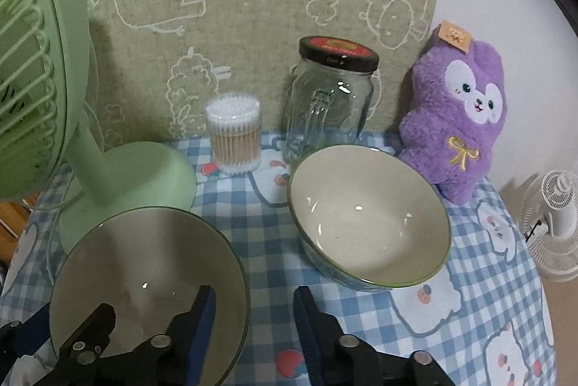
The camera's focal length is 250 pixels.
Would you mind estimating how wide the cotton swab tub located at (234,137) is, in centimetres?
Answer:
5.2 cm.
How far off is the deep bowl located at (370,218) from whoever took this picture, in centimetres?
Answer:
20.1 cm.
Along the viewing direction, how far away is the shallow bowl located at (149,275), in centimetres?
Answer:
16.9 cm.
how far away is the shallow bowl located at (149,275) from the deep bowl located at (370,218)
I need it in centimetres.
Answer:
18.4 cm.
